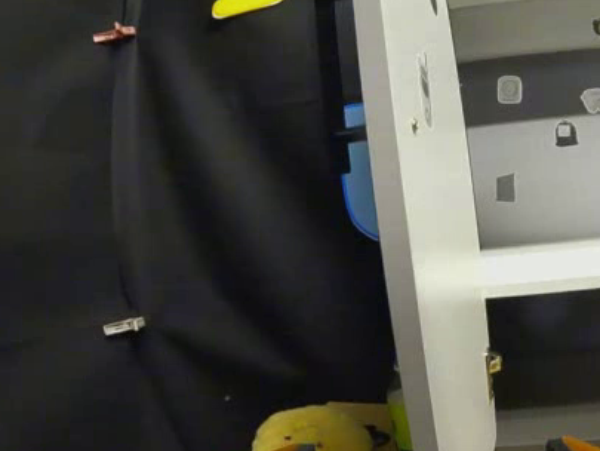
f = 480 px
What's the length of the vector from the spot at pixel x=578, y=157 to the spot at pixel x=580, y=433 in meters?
0.455
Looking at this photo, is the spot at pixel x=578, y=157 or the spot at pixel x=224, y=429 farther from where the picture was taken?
spot at pixel x=224, y=429
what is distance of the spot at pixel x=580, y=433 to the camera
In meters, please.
0.386
